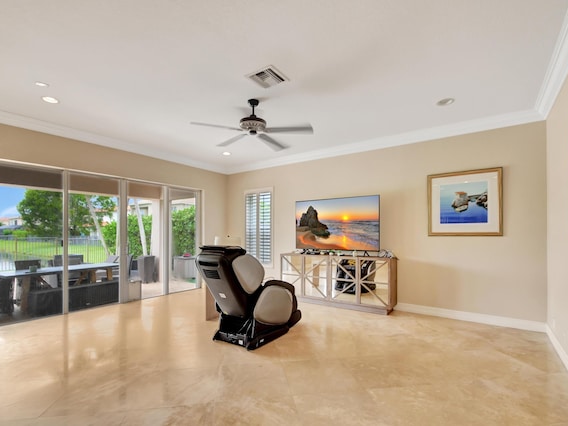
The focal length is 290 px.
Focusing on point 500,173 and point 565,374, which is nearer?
point 565,374

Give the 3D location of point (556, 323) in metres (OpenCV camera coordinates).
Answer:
(2.88, 1.17, 3.05)

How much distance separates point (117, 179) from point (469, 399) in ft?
18.5

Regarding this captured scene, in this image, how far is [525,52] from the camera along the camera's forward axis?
8.10 ft

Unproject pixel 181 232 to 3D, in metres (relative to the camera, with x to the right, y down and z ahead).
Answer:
(-2.16, 0.41, 6.23)

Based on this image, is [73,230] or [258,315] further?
[73,230]

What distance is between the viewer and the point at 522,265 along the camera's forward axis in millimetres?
3661

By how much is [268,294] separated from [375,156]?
9.81ft

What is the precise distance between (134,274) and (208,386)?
12.0ft

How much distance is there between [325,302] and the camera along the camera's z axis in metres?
4.86

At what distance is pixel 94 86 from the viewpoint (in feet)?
10.3

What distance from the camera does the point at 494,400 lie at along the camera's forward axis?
218 cm

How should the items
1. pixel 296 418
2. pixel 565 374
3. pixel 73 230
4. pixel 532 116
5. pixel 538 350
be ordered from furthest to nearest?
pixel 73 230 > pixel 532 116 > pixel 538 350 > pixel 565 374 > pixel 296 418

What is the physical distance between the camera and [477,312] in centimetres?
395

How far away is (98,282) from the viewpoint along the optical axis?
4.92 meters

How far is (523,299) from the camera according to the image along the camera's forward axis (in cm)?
365

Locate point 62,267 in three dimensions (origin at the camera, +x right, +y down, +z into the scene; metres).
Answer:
(-3.37, 0.83, 4.51)

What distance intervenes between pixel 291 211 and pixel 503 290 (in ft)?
11.9

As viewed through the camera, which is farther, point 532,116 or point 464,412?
point 532,116

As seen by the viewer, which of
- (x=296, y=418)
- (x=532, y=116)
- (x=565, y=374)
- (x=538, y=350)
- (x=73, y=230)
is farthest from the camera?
(x=73, y=230)

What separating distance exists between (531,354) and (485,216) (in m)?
1.70

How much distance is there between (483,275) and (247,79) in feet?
12.7

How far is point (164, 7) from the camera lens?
6.60 feet
